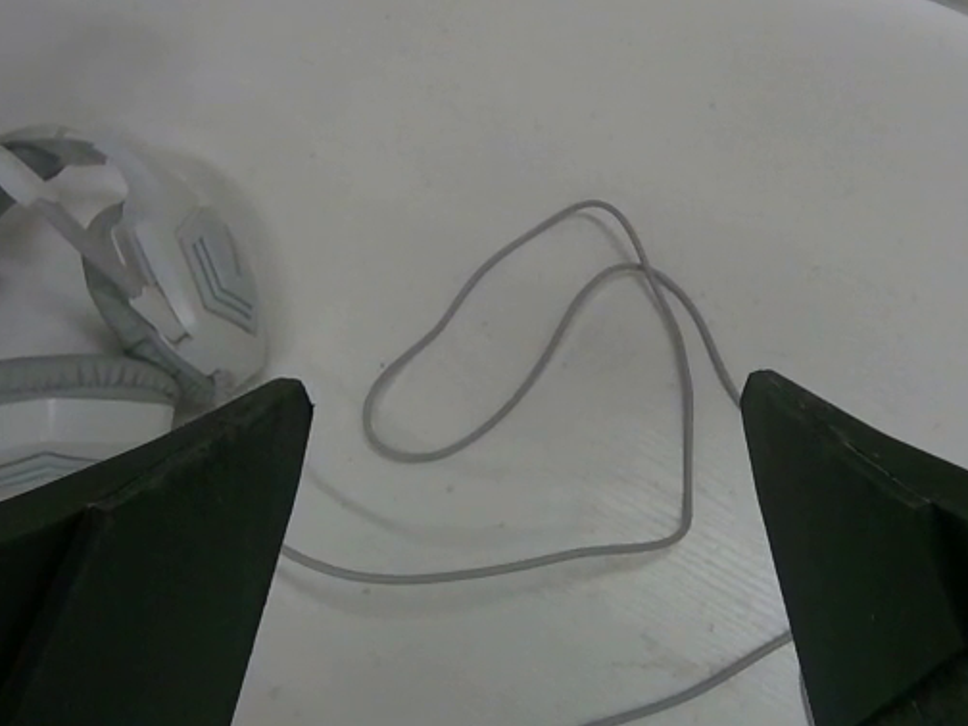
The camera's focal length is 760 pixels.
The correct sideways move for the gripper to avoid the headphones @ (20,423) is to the right.
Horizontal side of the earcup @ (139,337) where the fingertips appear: right
